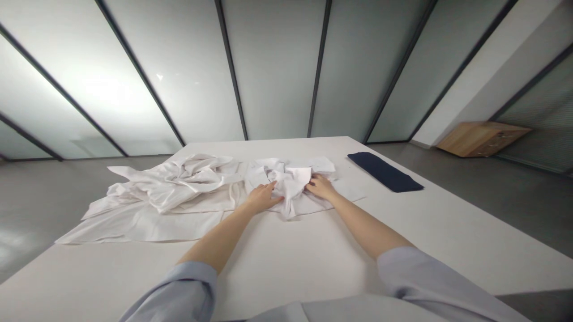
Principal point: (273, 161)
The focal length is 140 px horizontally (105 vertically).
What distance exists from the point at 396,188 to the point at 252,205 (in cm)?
53.1

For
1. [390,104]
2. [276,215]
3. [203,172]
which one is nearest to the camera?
[276,215]

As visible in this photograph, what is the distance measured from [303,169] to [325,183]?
104 mm

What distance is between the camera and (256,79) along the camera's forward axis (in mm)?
1606

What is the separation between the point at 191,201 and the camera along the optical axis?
0.47m

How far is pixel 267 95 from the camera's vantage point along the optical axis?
1.76 meters

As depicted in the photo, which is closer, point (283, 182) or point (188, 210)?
point (188, 210)

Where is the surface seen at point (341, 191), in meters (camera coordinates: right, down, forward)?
(0.248, 0.145, 0.511)

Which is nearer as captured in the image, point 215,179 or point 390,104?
point 215,179

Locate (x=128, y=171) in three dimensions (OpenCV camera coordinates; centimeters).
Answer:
(-55.8, 4.7, 53.1)

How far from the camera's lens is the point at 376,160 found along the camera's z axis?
26.55 inches

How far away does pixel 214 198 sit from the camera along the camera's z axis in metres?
0.49

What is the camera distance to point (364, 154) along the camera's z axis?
725 millimetres

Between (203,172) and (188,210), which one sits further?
(203,172)

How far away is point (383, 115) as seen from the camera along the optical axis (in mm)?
2104

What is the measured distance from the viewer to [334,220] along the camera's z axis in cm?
40.2

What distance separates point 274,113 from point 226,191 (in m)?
1.80

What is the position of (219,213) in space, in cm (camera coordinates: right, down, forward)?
(-17.2, 21.7, 44.0)

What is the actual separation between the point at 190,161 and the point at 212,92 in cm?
160.4

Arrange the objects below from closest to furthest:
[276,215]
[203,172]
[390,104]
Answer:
[276,215], [203,172], [390,104]

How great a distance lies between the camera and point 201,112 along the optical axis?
1.84 meters

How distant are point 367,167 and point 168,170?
0.85 meters

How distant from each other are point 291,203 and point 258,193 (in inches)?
4.29
